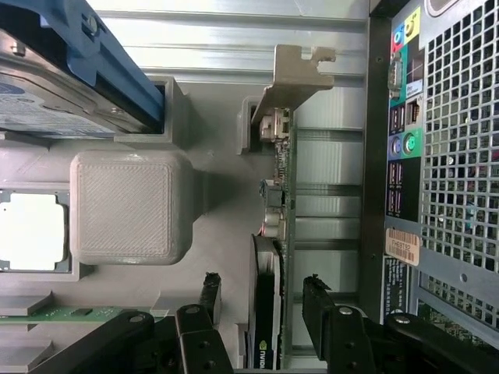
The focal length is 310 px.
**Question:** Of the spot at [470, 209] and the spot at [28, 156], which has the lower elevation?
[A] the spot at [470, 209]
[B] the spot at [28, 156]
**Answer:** [B]

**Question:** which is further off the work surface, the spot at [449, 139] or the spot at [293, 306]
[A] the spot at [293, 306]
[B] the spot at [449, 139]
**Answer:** [B]

